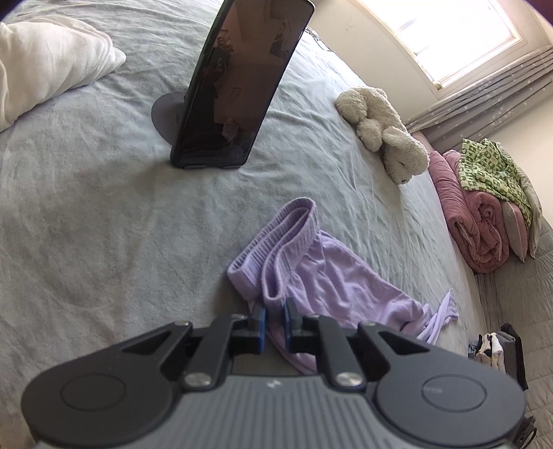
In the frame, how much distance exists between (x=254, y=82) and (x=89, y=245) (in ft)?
0.532

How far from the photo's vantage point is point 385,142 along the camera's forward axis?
1.816 ft

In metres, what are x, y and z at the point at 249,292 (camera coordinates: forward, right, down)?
(0.158, -0.015, 0.030)

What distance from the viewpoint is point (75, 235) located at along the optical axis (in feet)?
0.365

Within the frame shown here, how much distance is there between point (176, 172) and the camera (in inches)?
7.04

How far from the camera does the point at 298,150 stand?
0.298 m

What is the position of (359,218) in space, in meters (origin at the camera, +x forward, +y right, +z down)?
(0.339, 0.117, -0.034)

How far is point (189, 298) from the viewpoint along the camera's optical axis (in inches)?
5.75

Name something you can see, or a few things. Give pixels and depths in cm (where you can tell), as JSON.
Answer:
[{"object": "green patterned cloth", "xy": [491, 169]}, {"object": "white pillow", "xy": [45, 66]}, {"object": "ribbed waistband", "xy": [277, 235], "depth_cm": 19.0}, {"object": "round stand", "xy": [167, 115], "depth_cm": 19.7}, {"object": "trousers", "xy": [328, 276], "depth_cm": 22.5}, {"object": "white plush dog", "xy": [384, 135], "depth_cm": 51.5}]

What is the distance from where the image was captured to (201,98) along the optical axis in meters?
0.154

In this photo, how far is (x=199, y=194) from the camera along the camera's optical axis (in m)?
0.183

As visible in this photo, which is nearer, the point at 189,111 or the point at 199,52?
the point at 189,111

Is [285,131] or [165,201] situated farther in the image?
[285,131]

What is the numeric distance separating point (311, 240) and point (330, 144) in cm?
24.9

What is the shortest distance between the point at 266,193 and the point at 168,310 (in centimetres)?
13.7

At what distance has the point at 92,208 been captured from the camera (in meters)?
0.124

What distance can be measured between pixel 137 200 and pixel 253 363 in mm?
127

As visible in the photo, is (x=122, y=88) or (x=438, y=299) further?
(x=438, y=299)
